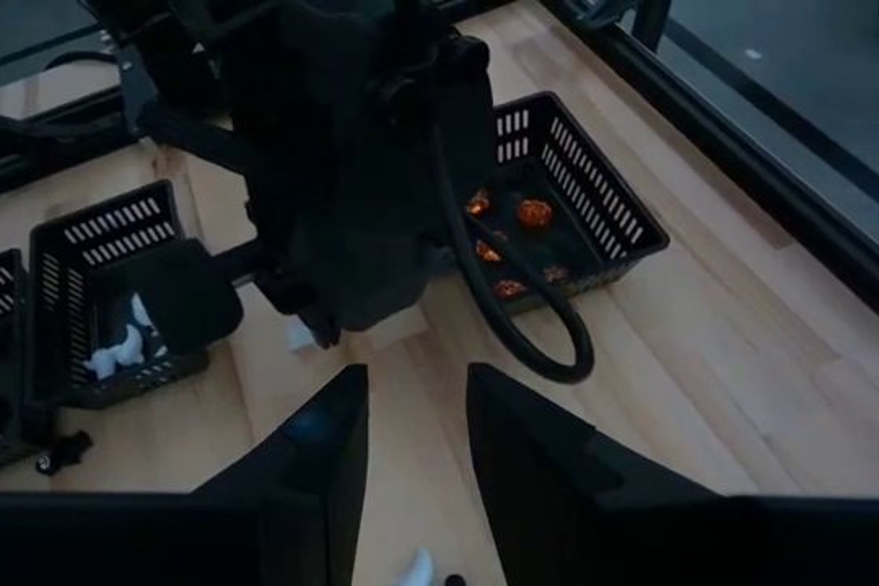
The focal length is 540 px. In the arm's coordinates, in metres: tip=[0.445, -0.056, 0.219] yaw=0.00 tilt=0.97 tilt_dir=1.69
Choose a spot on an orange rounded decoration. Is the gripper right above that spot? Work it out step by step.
Orange rounded decoration: pixel (534, 210)
Spot straight below the gripper: (450, 557)
Error right in the picture ≈ 0.079 m
Error up in the picture ≈ 0.225 m
Picture right, in the arm's axes = (cos(yaw), sin(yaw)) = (cos(0.00), sin(0.00)) = (1.000, 0.000)
Picture up, in the arm's axes = (-sin(yaw), cos(yaw)) = (0.000, 1.000)
Move = error right × picture right + error up × picture up = 0.079 × (1.000, 0.000) + 0.225 × (0.000, 1.000) = (0.079, 0.225) m
Target = tip + move = (0.445, -0.056) + (0.079, 0.225) = (0.524, 0.169) m
Length of the move = √(0.079² + 0.225²) = 0.238 m
Lined up (within 0.02 m)? 0.238 ≥ 0.02, so no
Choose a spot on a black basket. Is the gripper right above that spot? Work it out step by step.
Black basket: pixel (87, 246)
Spot straight below the gripper: (450, 557)
Error right in the picture ≈ -0.263 m
Error up in the picture ≈ 0.220 m
Picture right, in the arm's axes = (cos(yaw), sin(yaw)) = (cos(0.00), sin(0.00)) = (1.000, 0.000)
Picture up, in the arm's axes = (-sin(yaw), cos(yaw)) = (0.000, 1.000)
Move = error right × picture right + error up × picture up = -0.263 × (1.000, 0.000) + 0.220 × (0.000, 1.000) = (-0.263, 0.220) m
Target = tip + move = (0.445, -0.056) + (-0.263, 0.220) = (0.182, 0.164) m
Length of the move = √((-0.263)² + 0.220²) = 0.343 m
Lined up (within 0.02 m)? 0.343 ≥ 0.02, so no
